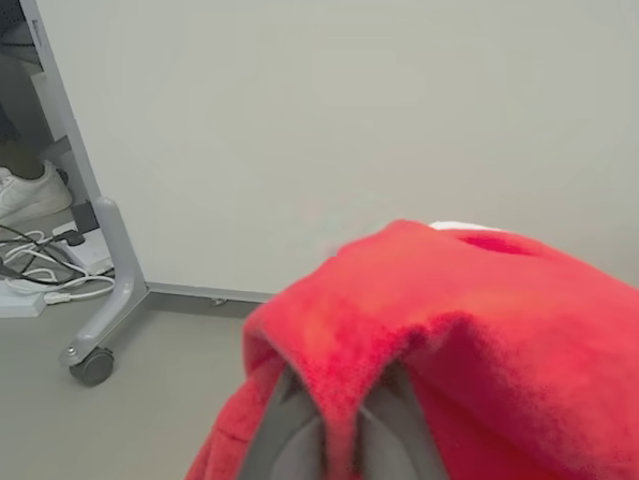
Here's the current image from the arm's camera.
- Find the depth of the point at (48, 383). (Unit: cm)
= 86.9
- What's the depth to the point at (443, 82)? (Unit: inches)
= 25.3
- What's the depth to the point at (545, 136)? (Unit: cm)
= 64.1
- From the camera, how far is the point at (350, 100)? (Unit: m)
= 0.684
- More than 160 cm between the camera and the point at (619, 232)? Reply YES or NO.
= NO
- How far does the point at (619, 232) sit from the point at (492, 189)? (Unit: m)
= 0.174
